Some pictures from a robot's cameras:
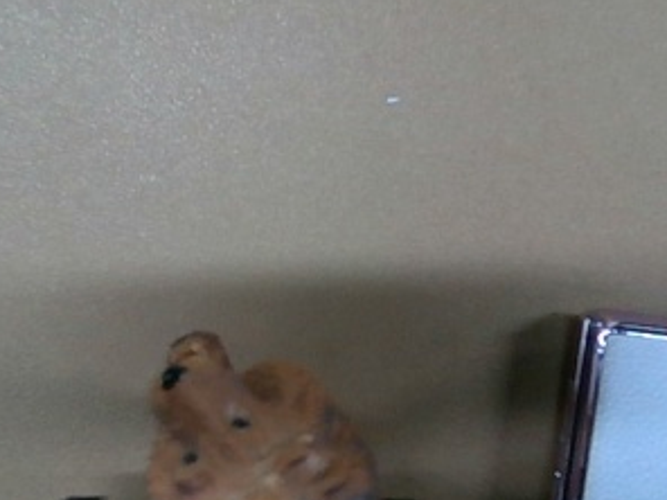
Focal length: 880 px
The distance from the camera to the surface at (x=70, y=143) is 17.7 centimeters.
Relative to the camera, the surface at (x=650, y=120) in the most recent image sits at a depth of 18.7 centimeters.
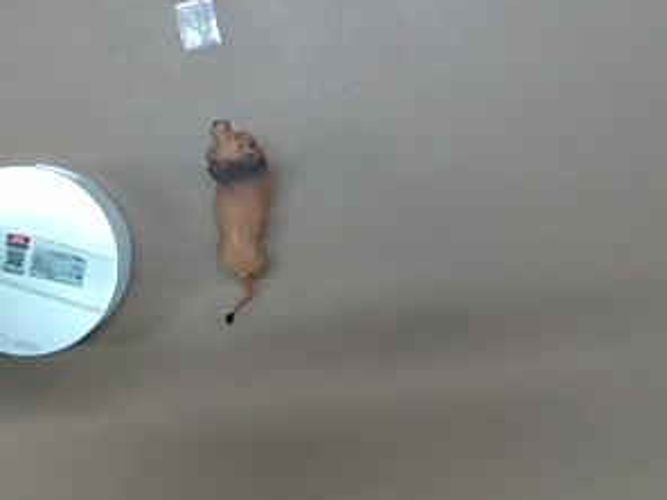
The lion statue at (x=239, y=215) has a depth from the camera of 50.2 centimeters.
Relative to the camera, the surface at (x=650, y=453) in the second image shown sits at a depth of 57.6 centimeters.
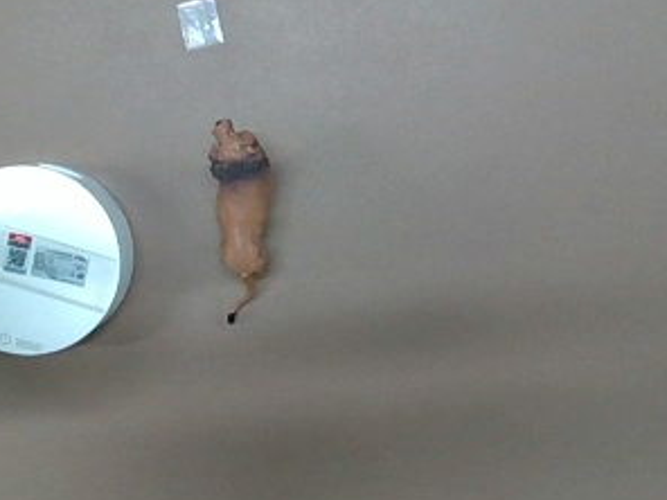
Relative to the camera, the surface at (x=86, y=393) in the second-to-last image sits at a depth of 57.0 centimeters.
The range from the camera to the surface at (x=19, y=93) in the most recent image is 54.6 centimeters.
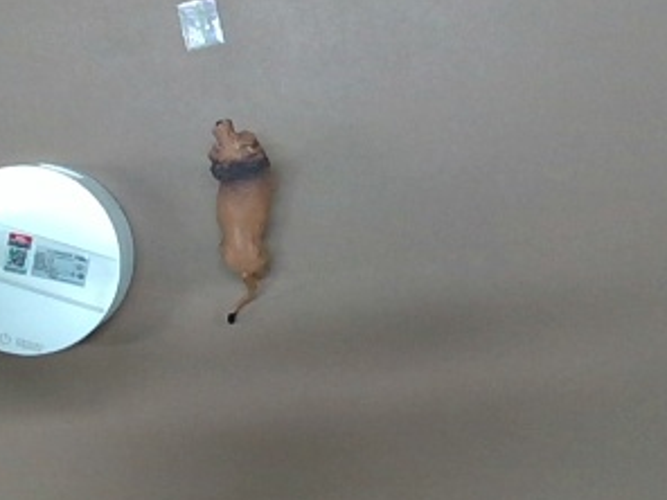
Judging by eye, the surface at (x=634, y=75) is 54.6 centimeters from the camera.
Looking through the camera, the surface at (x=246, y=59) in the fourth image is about 54.4 centimeters away.
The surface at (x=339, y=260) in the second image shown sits 56.0 centimeters from the camera.
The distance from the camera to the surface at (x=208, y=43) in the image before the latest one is 54.2 centimeters.
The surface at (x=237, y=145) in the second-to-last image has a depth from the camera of 48.7 centimeters.
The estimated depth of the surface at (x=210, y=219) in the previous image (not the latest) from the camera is 55.6 centimeters.
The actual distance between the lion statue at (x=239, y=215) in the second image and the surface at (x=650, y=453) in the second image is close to 30.8 centimeters.
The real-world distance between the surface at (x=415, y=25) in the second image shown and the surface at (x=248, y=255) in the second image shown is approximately 17.7 centimeters.
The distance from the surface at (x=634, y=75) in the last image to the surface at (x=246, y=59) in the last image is 24.2 centimeters.
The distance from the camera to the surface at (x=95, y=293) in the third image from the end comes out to 53.3 centimeters.
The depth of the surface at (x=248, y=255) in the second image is 51.9 centimeters.
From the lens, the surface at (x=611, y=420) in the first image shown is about 17.2 centimeters away.
